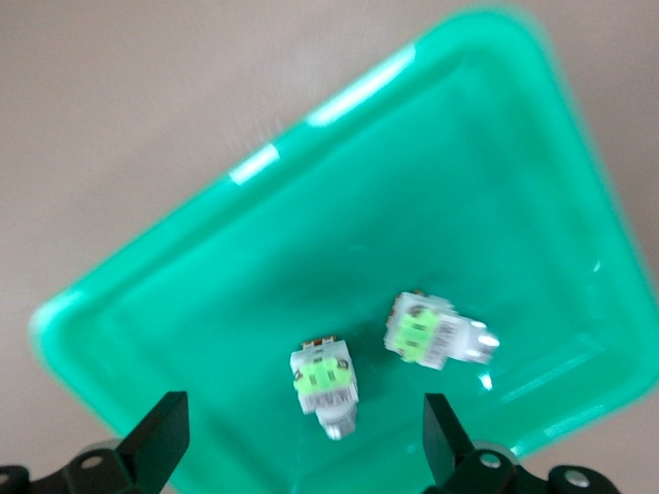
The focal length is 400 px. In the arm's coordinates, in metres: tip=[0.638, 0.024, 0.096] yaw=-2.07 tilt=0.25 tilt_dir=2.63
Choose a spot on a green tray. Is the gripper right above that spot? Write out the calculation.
Green tray: at (445, 179)
Where the gripper would land: (317, 290)
Offset right in the picture ~ 0.081 m
Offset up in the picture ~ 0.071 m
Picture right, in the arm's axes = (cos(yaw), sin(yaw)) = (cos(-2.07), sin(-2.07)) = (-0.479, -0.878)
Picture up, in the arm's axes = (-sin(yaw), cos(yaw)) = (0.878, -0.479)
Move = offset right * picture right + offset up * picture up = 0.081 * (-0.479, -0.878) + 0.071 * (0.878, -0.479) = (0.024, -0.105) m
Target = tip + move = (0.638, 0.024) + (0.024, -0.105) = (0.662, -0.081) m
Length of the move = sqrt(0.024**2 + (-0.105)**2) = 0.108 m
Lined up (within 0.02 m)? 0.108 >= 0.02, so no
